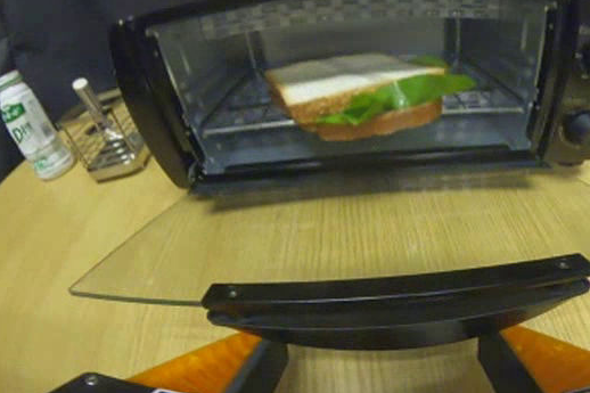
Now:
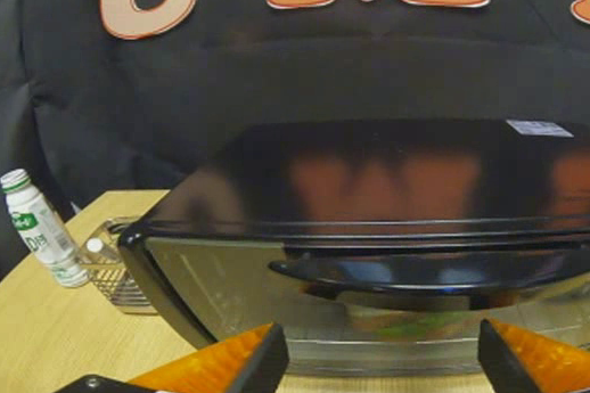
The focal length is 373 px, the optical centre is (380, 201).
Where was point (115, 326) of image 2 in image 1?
[92, 200]
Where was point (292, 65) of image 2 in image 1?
out of view
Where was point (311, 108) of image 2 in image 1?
hidden
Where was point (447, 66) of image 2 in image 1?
out of view
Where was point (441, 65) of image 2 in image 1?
out of view
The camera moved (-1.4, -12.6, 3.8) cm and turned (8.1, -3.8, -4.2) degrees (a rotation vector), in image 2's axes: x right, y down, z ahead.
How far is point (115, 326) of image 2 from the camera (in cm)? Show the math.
Match in image 1: (92, 200)
Lens distortion: too large to triangulate
Depth by eye ≈ 32.0 cm
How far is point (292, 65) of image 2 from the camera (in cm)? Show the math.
Match in image 1: out of view, so can't triangulate
Depth by eye ≈ 57.6 cm
